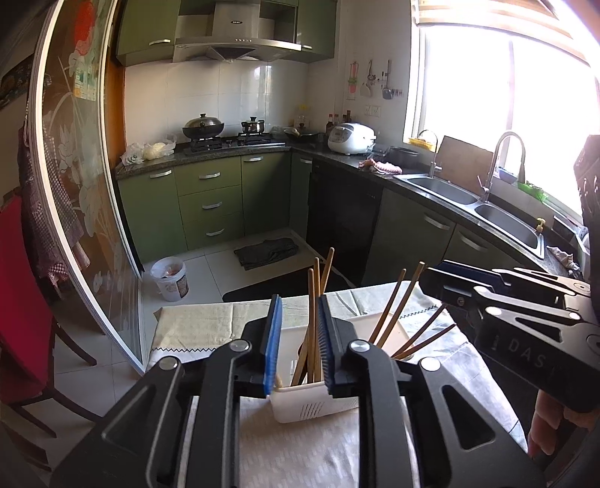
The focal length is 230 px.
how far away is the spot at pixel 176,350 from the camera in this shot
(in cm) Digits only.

33

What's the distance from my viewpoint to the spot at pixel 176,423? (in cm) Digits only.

5

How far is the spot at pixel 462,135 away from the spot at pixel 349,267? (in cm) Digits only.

117

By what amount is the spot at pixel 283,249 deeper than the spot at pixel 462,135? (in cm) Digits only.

74

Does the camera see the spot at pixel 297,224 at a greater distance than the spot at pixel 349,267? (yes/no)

Yes

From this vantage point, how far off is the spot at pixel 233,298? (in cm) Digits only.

139

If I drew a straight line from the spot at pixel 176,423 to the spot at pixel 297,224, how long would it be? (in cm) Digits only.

184

